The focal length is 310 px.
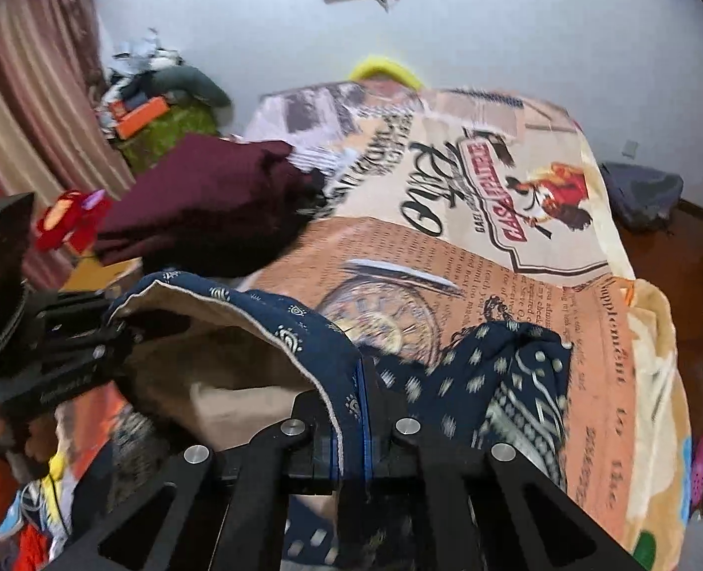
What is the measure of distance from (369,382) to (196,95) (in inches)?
68.82

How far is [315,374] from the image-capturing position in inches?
3.58

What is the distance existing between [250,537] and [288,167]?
370mm

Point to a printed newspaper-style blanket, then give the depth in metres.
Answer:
(501,271), 0.308 metres

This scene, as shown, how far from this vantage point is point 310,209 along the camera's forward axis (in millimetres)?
394

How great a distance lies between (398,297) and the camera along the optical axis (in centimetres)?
29.6

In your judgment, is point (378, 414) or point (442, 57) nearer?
point (378, 414)

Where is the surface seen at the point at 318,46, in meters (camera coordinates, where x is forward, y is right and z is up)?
(1.070, -0.138, 1.077)

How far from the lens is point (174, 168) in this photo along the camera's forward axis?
0.383 m

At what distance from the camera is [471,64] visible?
964mm

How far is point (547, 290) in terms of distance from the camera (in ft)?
0.954

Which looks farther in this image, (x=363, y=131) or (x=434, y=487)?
(x=363, y=131)

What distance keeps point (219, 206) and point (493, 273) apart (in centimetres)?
29.4

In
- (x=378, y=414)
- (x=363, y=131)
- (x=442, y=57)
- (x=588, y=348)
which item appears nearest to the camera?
(x=378, y=414)

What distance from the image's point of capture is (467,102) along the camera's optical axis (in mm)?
506

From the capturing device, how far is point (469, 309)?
28.6 cm

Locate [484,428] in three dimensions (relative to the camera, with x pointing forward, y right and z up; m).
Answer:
(0.162, 0.082, -0.087)

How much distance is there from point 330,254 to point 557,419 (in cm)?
27.2
